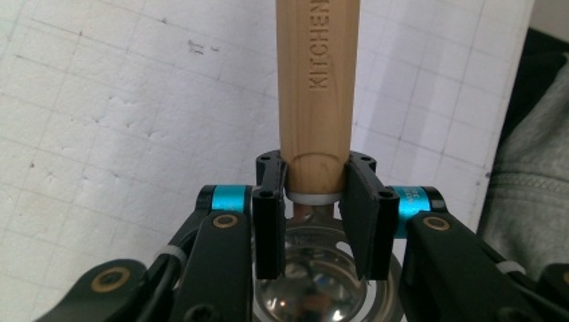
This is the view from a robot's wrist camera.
1. depth from camera for point 222,154
Round it. Tell me briefly.
Around 6 inches.
2. Quick one: point 301,46 or point 69,133, which is farther out from the camera? Answer in a sentence.
Point 69,133 sits farther back.
3. What depth would a depth sensor at the camera report for point 420,67? Round it. Tell me briefly.
Looks like 6 inches.
4. Tell me how far into the scene point 404,51 sits, measured from the camera. Round it. Answer in a sentence.
I'd estimate 6 inches.
5. Can you measure point 301,46 to point 420,67? Round it. Tell me briefly.
Just about 4 inches.
6. Is point 7,121 at less than 8 inches from the camera?
yes
7. Point 316,47 is less than 4 inches from camera, true?
yes
8. What is the true 3D distance from point 7,121 to point 69,133? Round it. Tell me briefly.
About 1 inch apart.
